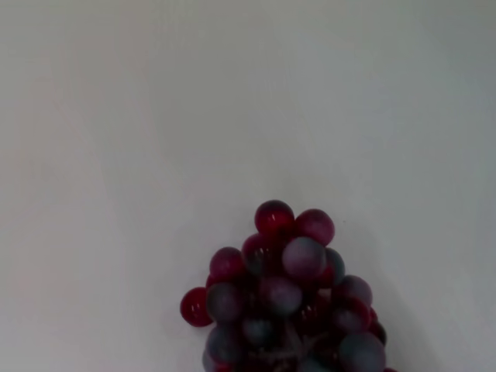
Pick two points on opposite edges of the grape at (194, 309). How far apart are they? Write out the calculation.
True size: about 2.0 cm
Edges: (191, 290), (198, 326)
Apparent size = sqrt((198 - 191)^2 + (326 - 290)^2) = 37 px
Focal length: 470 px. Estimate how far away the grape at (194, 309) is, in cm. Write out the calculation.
Depth = focal length * true size / apparent size = 470 * 2.0 / 37 = 25.4 cm
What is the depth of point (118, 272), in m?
0.283
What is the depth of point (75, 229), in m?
0.293
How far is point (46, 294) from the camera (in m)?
0.281
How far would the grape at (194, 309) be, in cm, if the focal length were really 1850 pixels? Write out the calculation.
Depth = focal length * true size / apparent size = 1850 * 2.0 / 37 = 100.0 cm
